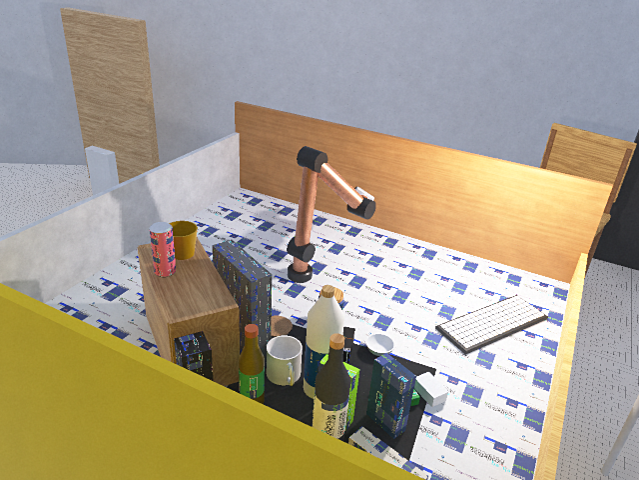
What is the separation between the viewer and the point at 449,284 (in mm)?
1811

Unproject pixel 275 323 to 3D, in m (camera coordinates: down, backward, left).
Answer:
(0.247, -1.569, 0.132)

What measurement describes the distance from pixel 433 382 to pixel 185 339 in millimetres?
634

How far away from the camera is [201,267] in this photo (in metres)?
1.384

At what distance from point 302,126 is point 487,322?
3.383 feet

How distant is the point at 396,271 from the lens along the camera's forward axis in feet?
6.110

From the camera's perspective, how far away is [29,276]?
1.523 meters

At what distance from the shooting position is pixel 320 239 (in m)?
2.025

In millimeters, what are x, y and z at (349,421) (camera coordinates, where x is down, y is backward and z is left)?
(429, -1254, -72)

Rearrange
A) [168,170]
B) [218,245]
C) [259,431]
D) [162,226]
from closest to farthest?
[259,431] < [162,226] < [218,245] < [168,170]

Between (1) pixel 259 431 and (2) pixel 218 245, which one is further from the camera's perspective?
(2) pixel 218 245

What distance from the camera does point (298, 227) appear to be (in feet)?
5.560

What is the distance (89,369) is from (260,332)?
0.628m

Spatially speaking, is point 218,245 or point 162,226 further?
point 218,245

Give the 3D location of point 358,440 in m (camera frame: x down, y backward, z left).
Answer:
(0.448, -1.185, -0.088)

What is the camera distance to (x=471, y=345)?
151.7 centimetres

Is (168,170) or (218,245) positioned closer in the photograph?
(218,245)

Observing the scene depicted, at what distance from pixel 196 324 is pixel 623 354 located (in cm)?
221.0

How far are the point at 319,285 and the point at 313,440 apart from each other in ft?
3.871

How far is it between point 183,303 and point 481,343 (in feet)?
2.802

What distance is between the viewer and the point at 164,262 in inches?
51.59

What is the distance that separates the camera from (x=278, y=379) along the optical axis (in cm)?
135.6

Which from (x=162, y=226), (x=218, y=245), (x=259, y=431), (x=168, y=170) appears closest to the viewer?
(x=259, y=431)
